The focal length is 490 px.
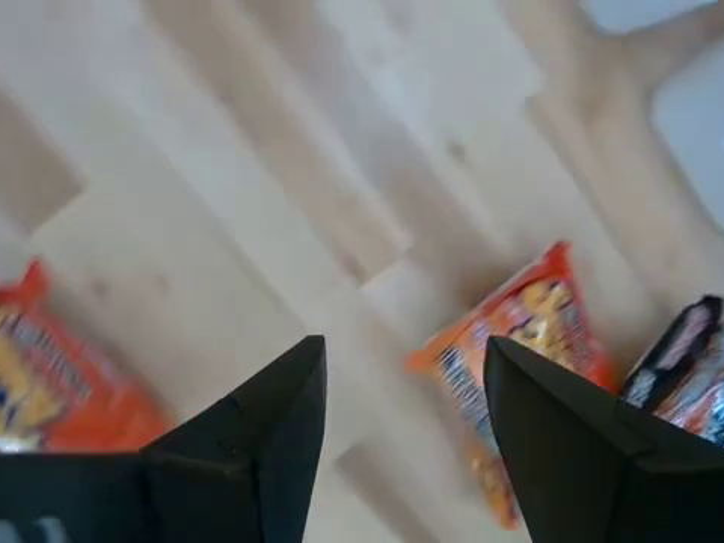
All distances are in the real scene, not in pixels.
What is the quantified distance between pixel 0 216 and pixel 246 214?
13.8cm

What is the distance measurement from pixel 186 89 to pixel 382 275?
0.16 meters

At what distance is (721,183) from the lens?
30.5 cm

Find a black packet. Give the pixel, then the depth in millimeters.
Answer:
(706, 382), 298 millimeters

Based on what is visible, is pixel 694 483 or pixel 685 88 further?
pixel 685 88

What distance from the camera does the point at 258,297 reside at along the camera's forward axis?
30.6 centimetres

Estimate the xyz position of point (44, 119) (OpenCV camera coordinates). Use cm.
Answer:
(-17.9, -8.6, 27.6)

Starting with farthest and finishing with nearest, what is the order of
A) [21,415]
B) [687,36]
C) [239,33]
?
[687,36] → [239,33] → [21,415]

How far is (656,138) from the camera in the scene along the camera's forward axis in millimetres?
330

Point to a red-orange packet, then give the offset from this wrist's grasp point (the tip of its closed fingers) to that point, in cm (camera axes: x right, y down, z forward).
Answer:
[537,314], offset (9.2, 0.6, 17.9)

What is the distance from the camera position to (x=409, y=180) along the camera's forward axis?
1.019 ft

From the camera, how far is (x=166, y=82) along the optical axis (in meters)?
0.28

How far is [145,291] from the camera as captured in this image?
0.30 m

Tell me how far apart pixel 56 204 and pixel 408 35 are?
230 mm

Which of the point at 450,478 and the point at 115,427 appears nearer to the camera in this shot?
the point at 115,427

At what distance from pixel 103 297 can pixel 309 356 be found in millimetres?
246

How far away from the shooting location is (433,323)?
0.33 metres

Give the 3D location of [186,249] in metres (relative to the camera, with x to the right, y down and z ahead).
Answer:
(-0.106, -0.013, 0.296)

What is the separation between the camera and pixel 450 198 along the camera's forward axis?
1.036 feet
